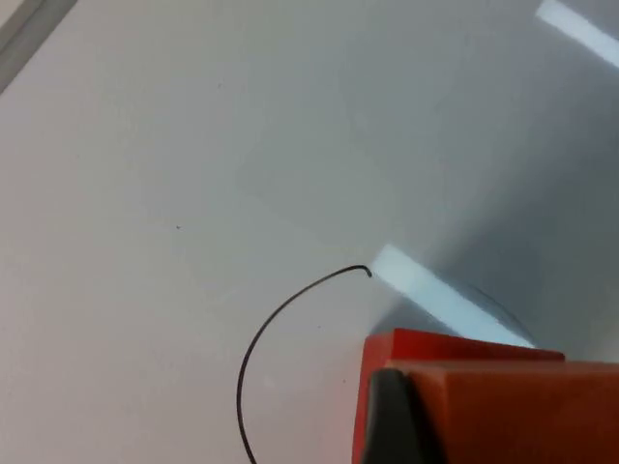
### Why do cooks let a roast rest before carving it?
Resting helps the meat hold on to its juices when it is cut.

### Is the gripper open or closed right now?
Can't tell from this view.

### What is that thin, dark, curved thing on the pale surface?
It looks like a thin dark strand, possibly a piece of wire or cord.

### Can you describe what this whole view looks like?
A mostly bare, pale grey surface fills the view, with bright streaks of reflected light on it. A thin dark curved strand lies near the middle, and a red block-like object sits toward the bottom right. A blurry orange-red and black shape covers the lower right corner.

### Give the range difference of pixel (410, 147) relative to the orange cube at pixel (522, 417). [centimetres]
14.5

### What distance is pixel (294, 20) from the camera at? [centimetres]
24.8

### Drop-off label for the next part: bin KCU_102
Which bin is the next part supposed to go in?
Bin KCU_102.

